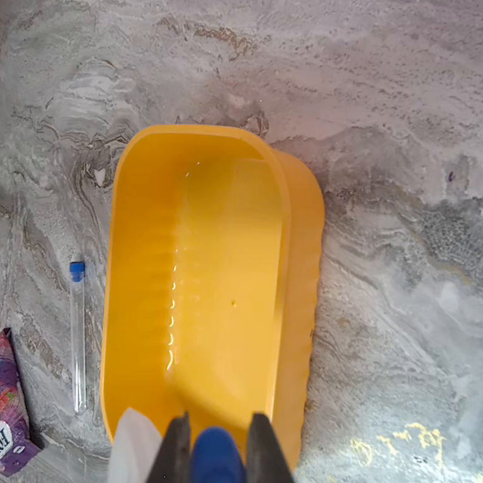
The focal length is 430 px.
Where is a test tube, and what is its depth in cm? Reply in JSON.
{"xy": [75, 265], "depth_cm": 48.0}
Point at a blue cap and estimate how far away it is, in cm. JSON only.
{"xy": [219, 473], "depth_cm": 8.6}
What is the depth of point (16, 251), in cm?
60.8
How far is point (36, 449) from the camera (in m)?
0.561
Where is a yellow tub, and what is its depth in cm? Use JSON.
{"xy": [219, 212], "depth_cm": 34.3}
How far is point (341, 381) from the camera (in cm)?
27.8
